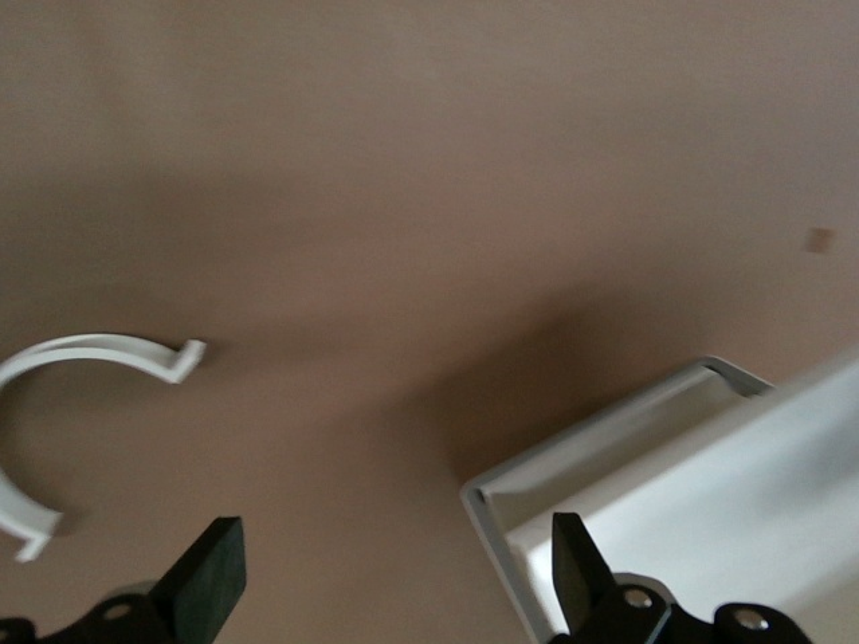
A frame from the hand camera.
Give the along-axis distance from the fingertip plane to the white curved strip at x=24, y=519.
Roughly 186 mm.
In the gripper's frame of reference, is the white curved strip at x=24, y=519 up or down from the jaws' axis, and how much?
The gripper should go 87 mm down.
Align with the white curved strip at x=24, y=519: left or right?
I'd say left.
